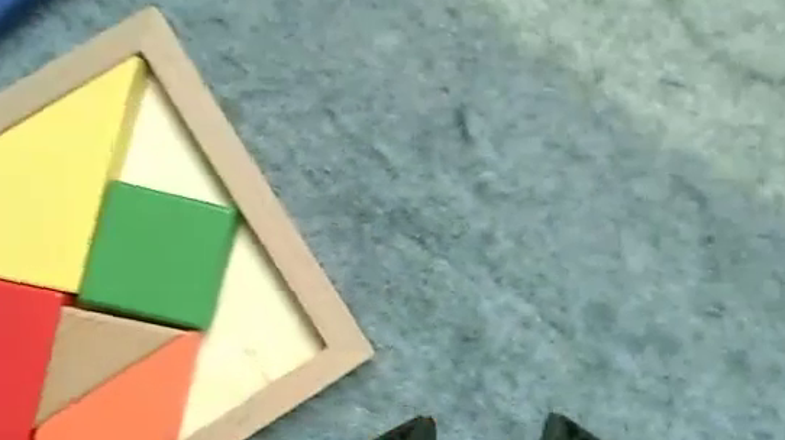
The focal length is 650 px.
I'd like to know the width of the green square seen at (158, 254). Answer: 3.7 cm
